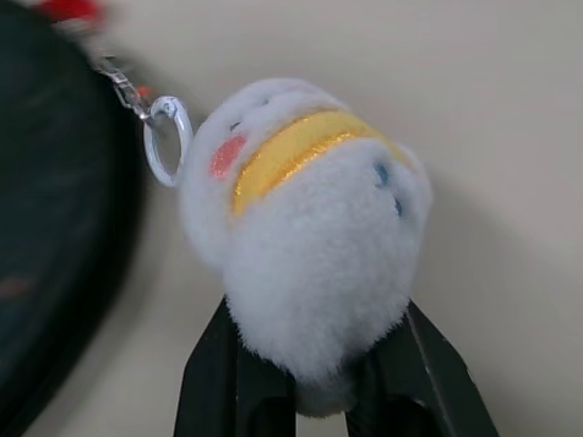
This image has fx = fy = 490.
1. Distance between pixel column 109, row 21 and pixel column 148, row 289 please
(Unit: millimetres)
Around 95mm, point to point.
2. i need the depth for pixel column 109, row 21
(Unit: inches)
It's roughly 6.3in from the lens.
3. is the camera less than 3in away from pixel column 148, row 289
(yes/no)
No.
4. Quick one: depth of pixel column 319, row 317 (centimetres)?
Approximately 6.4cm.
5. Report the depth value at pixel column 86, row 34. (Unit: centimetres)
The depth is 15.5cm.
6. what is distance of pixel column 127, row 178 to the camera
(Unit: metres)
Somewhere near 0.134m.
